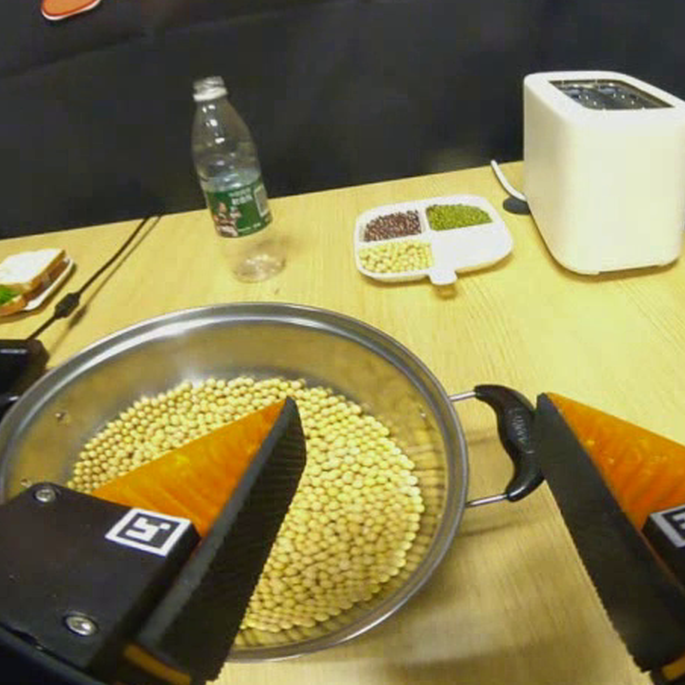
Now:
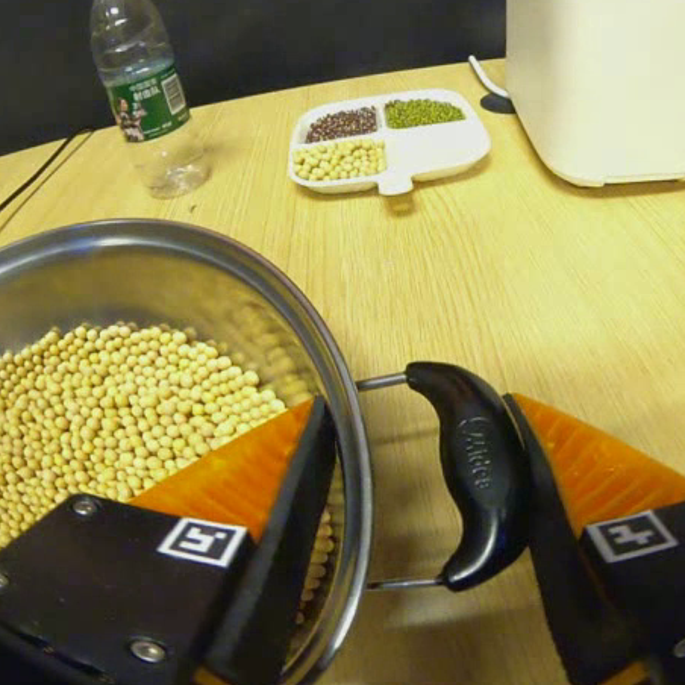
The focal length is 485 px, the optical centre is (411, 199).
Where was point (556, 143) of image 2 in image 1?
[563, 239]
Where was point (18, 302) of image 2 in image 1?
[159, 363]
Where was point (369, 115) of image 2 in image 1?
[413, 218]
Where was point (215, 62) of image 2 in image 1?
[273, 159]
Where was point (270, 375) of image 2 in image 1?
[373, 410]
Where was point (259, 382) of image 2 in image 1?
[362, 411]
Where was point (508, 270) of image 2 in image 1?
[530, 338]
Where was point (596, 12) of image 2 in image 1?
[592, 149]
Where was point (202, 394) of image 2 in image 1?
[319, 427]
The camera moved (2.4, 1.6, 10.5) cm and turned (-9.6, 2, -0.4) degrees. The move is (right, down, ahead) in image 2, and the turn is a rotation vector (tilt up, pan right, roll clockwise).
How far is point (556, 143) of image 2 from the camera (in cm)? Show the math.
In image 1: (563, 239)
Lens distortion: too large to triangulate
Depth ≈ 30.5 cm
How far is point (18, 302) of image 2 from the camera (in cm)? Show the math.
In image 1: (159, 363)
Lens distortion: too large to triangulate
Depth ≈ 18.7 cm
